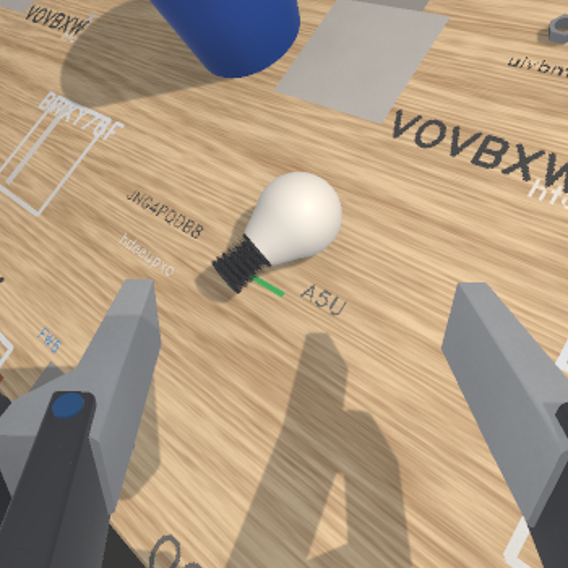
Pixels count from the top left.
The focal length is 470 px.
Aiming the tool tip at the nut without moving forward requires 110 mm to the right and 52 mm up.
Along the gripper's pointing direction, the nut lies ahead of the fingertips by 122 mm.
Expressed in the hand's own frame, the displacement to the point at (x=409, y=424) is 40 mm to the right, 57 mm down and 17 mm forward.
